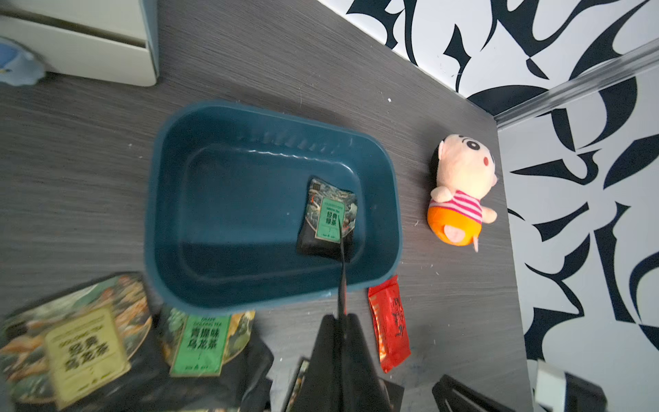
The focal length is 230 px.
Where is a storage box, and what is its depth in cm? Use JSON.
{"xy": [232, 199], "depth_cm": 24.7}
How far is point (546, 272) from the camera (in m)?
0.550
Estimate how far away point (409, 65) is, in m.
0.485
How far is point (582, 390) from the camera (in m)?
0.193
